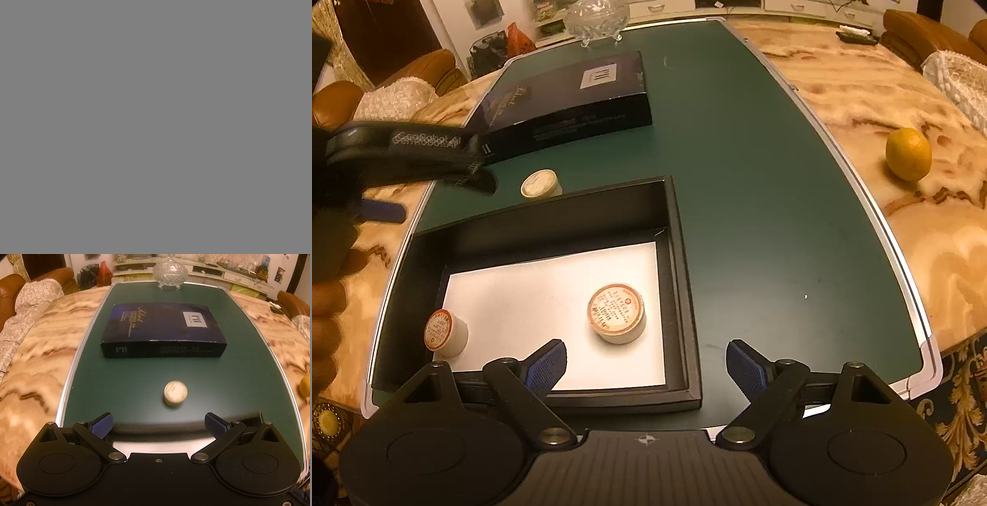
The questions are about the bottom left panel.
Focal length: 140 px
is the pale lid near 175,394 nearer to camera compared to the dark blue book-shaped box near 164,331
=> yes
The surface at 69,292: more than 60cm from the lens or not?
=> yes
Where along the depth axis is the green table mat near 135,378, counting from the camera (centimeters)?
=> It's 29.9cm away.
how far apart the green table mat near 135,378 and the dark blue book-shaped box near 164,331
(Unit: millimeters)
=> roughly 119mm
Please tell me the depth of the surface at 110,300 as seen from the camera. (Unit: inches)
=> Approximately 19.1in.
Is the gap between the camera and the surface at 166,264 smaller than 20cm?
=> no
